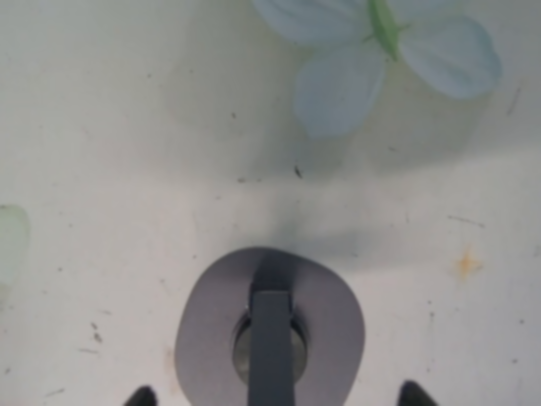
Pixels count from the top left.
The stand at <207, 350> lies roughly 0.070 m from the fingertips.
